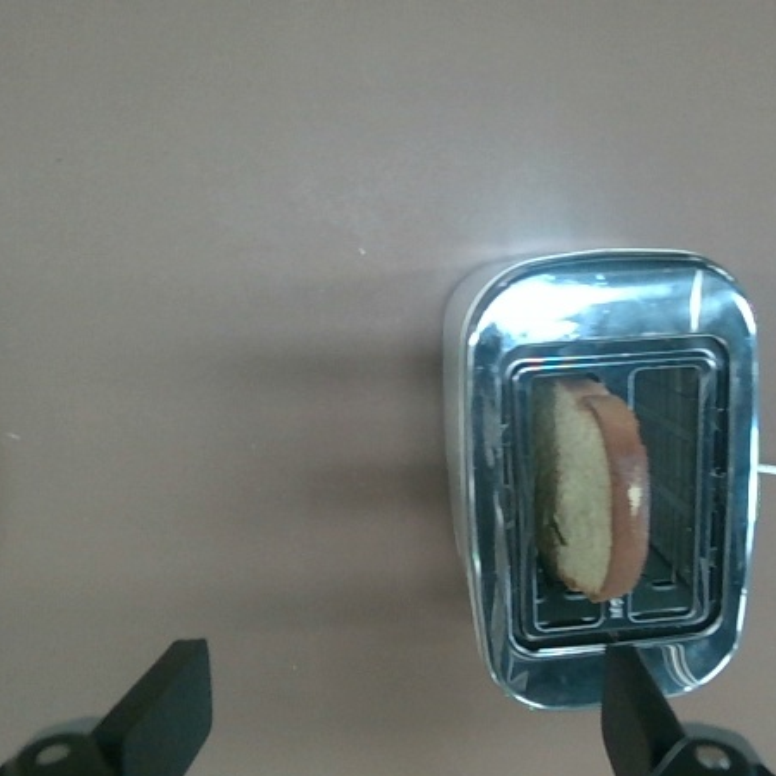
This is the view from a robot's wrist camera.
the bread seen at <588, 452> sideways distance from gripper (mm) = right 73
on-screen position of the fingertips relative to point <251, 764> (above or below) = above
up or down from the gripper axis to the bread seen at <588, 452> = up
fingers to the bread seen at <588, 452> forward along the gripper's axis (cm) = 15.1
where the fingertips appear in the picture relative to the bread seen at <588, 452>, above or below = below
